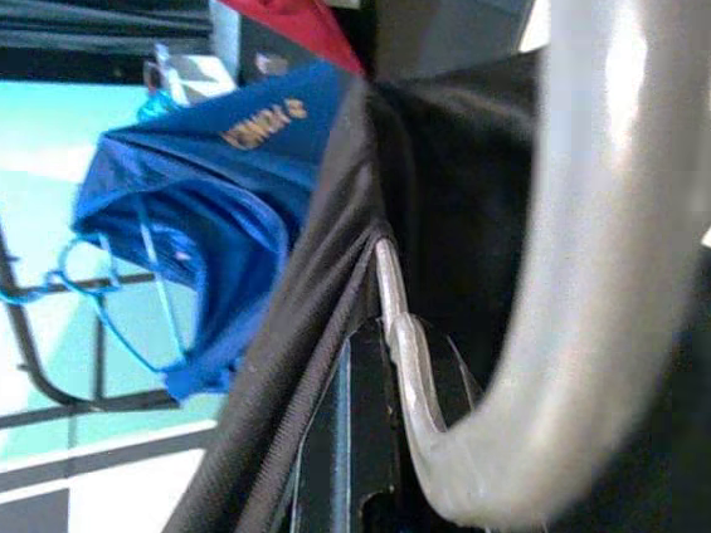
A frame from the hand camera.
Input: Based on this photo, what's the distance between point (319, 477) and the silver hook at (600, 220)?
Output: Looks like 0.045 meters.
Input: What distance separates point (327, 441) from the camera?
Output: Around 0.068 meters.
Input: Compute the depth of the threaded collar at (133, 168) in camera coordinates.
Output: This photo doesn't show any threaded collar.
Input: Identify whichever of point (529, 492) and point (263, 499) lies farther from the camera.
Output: I'd go with point (263, 499).
